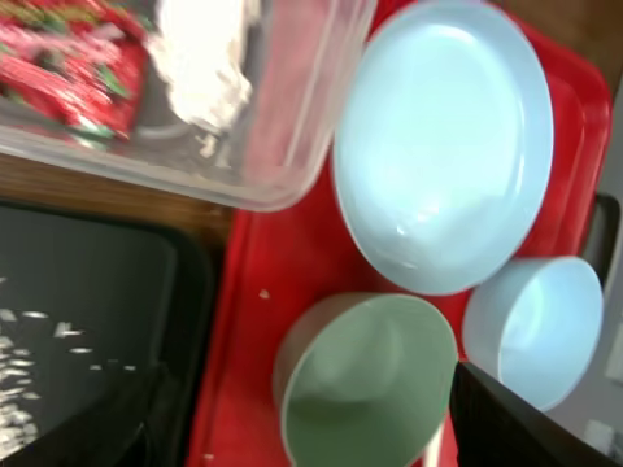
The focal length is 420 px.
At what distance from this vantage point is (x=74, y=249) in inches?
7.83

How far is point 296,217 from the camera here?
9.72 inches

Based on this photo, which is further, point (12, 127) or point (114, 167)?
point (12, 127)

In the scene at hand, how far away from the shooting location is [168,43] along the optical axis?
0.18 meters

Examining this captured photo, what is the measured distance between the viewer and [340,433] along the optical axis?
0.27 metres

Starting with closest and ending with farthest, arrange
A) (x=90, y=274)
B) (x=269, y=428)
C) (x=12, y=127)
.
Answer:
(x=12, y=127) < (x=90, y=274) < (x=269, y=428)

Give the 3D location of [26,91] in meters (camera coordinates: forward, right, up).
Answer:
(0.173, -0.117, 0.058)

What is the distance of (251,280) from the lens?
0.790ft

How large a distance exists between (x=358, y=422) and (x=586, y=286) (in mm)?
203

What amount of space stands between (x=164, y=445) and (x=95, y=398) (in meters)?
0.15

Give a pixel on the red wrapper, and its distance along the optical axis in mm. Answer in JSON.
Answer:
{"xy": [43, 53], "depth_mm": 173}

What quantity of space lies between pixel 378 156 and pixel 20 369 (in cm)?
22.0

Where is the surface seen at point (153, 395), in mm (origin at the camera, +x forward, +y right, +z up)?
(83, -31, -32)

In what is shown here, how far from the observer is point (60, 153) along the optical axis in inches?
3.98

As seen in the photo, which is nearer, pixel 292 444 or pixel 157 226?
pixel 157 226

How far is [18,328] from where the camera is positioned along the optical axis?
0.19 metres

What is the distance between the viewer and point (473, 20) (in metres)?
0.26

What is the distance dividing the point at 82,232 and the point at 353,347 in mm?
173
